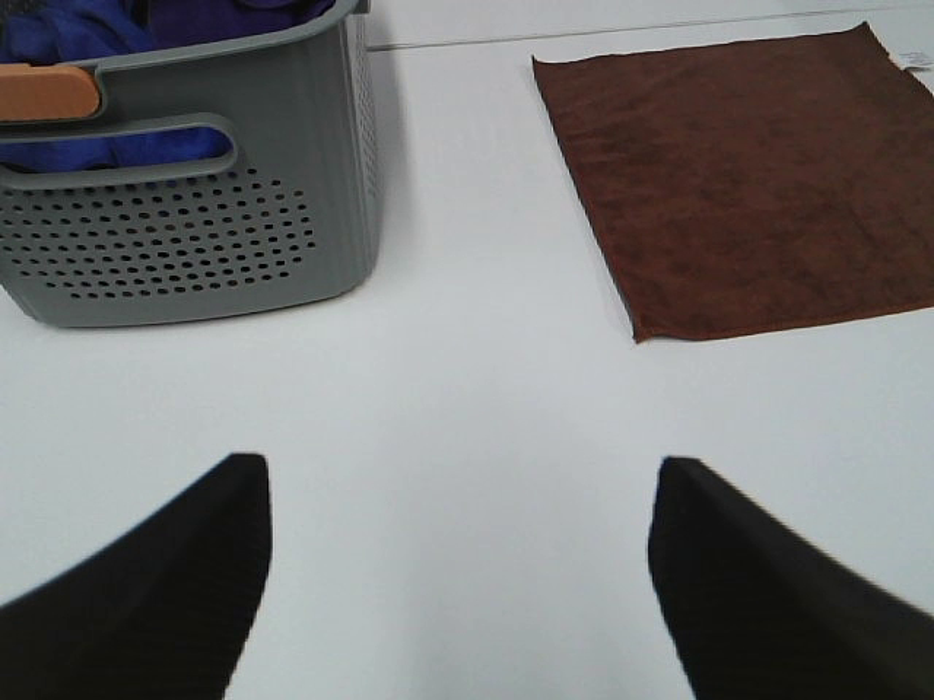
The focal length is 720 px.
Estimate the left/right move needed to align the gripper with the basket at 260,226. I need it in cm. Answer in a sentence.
Measured left/right from the fingertips, the basket at 260,226 sits 11.0 cm left.
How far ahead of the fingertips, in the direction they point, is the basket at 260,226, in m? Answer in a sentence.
For the fingertips to be even with the basket at 260,226, the arm must advance 0.298 m.
